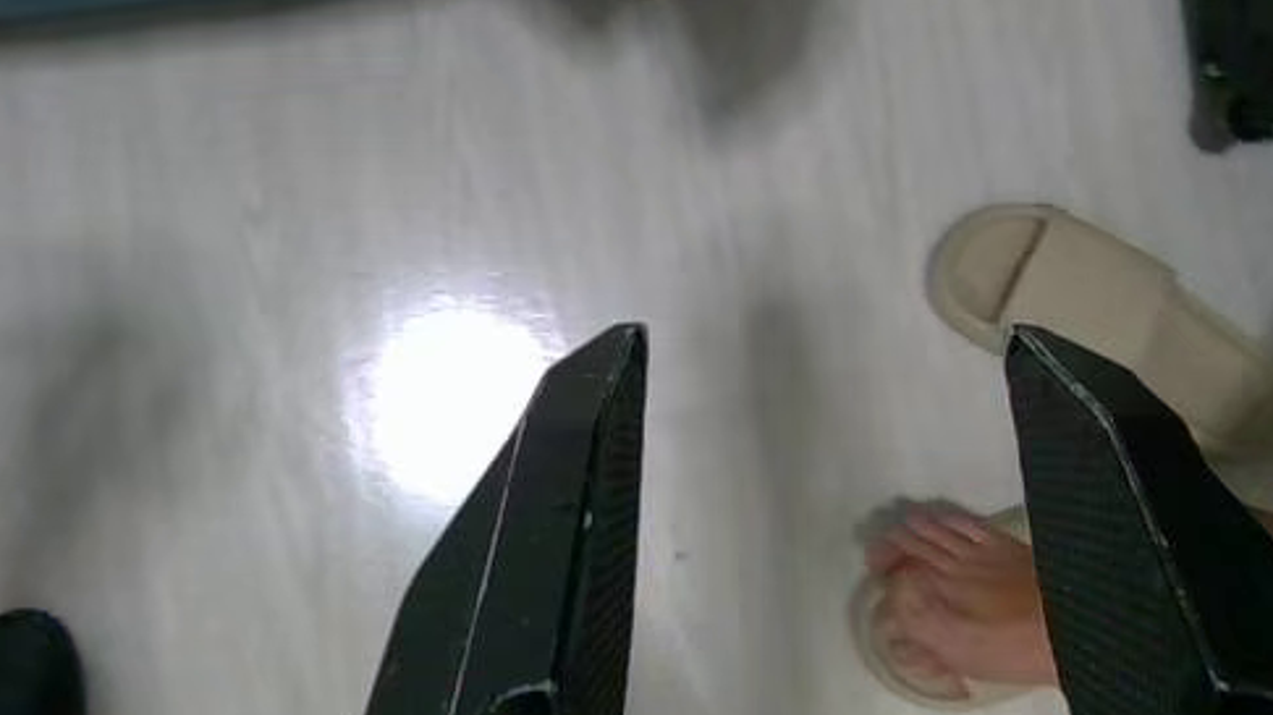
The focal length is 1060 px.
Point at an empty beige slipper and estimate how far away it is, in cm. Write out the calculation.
Position in the image: (1093, 312)
Edges: (939, 241), (1270, 392)
Size in the image = √((1270 − 939)² + (392 − 241)²) = 364 px
Real size ≈ 26.4 cm
Distance = focal length × real size / size in the image = 1060 × 26.4 / 364 = 76.9 cm
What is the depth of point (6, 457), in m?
0.649
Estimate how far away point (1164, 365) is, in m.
0.740
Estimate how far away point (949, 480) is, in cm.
71.8
